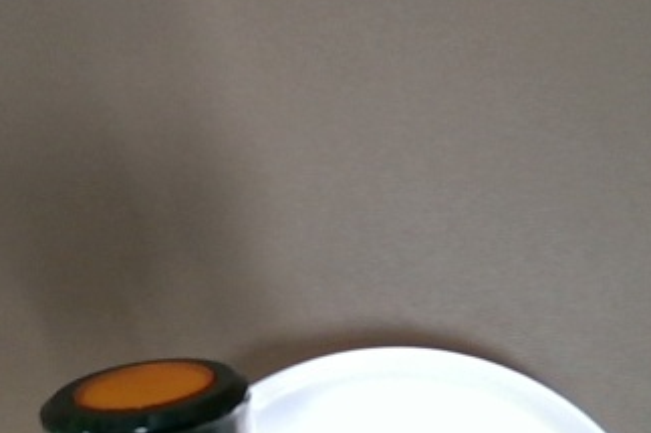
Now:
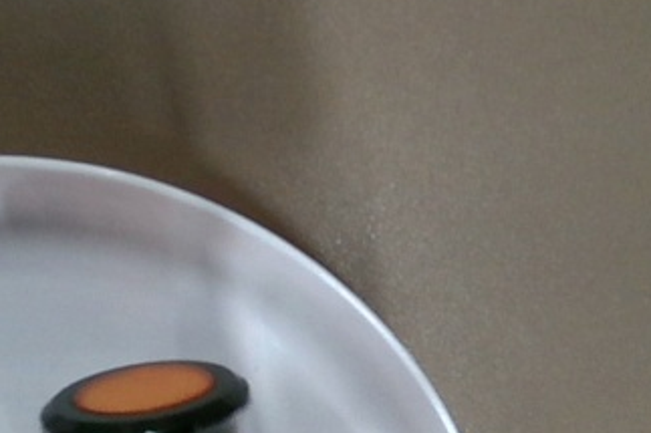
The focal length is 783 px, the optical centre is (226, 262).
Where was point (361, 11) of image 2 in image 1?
[510, 228]
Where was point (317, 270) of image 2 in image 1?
[522, 378]
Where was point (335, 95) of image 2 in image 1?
[505, 276]
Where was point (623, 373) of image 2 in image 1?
out of view
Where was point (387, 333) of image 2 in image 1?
[568, 404]
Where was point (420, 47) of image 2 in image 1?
[547, 240]
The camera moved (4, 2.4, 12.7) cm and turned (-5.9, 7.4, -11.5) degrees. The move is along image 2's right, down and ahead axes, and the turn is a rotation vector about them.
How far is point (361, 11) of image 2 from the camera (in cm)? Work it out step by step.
In image 1: (510, 228)
Lens distortion: small
Without the rotation = (510, 228) rotated by (5.9, -7.4, 11.5) degrees = (411, 196)
Shift in y = 196 - 11 = 185 px
Pixels from centre = 196 - 262 = -66 px
Depth = (focal length × move down - pixels from centre × move ahead) / shift = (783 × 2.4 - (-66) × 12.7) / 185 = (1879.2 - (-838.2)) / 185 = 2717.4 / 185 = 14.7 cm
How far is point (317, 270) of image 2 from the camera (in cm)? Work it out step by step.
In image 1: (522, 378)
Lens distortion: small
Without the rotation = (522, 378) rotated by (5.9, -7.4, 11.5) degrees = (389, 338)
Shift in x = 389 - 317 = 72 px
Pixels from centre = 389 - 226 = 163 px
Depth = (focal length × move right - pixels from centre × move ahead) / shift = (783 × 4 - 163 × 12.7) / 72 = (3132 - 2070.1) / 72 = 1061.9 / 72 = 14.7 cm
